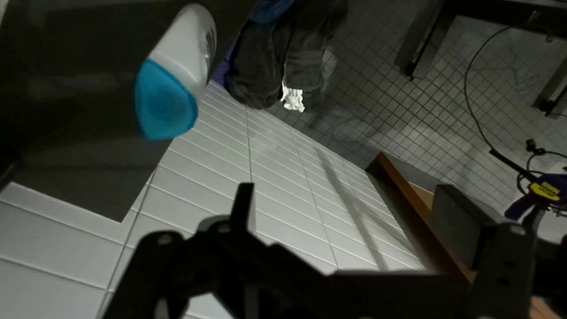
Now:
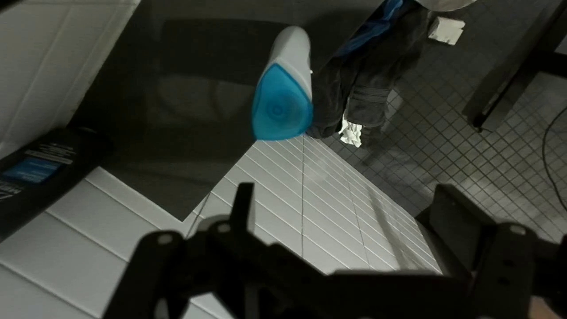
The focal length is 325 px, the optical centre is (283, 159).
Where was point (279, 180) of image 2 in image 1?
[224, 159]
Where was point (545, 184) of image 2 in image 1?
[473, 120]
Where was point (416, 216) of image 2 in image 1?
[366, 168]
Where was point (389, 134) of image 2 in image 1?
[329, 95]
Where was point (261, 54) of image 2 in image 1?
hidden
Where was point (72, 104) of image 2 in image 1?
out of view
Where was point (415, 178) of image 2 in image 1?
[360, 133]
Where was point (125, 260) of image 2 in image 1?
[64, 276]
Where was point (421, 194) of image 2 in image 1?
[367, 147]
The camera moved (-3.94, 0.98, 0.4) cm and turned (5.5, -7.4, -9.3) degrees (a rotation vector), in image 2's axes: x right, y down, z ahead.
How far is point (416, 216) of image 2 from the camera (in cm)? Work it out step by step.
Match in image 1: (366, 168)
Lens distortion: small
With the camera's turn undone = (366, 168) rotated by (-5.5, 7.4, 9.3) degrees = (408, 218)
Parallax in x = 408 − 416 = -8 px, too small to triangulate
Depth ≈ 166.9 cm
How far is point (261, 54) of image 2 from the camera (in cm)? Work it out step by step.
Match in image 1: hidden, so can't triangulate
Depth ≈ 38.5 cm
